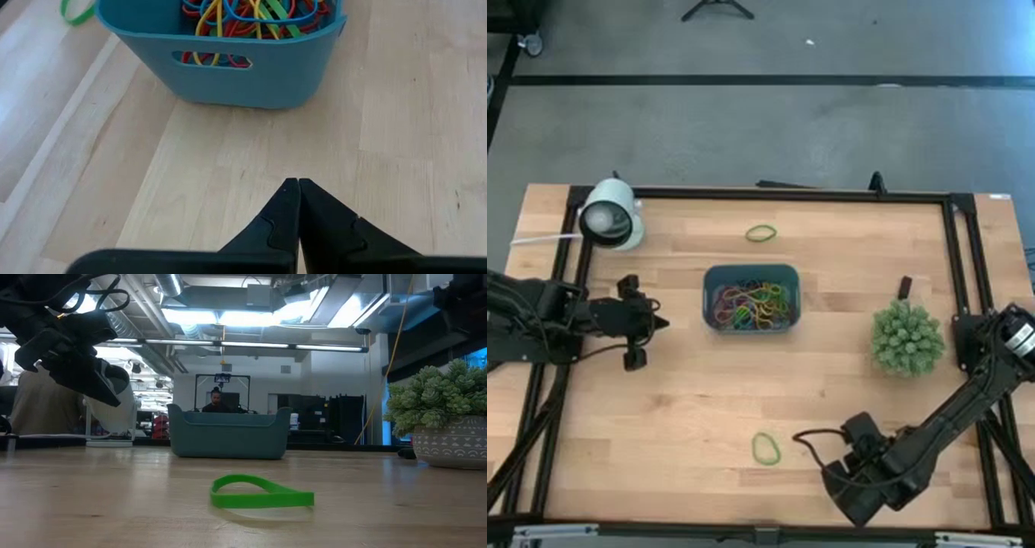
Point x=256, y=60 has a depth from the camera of 6.3 inches.
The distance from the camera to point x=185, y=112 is 9.0 inches.
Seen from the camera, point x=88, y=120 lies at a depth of 9.4 inches.
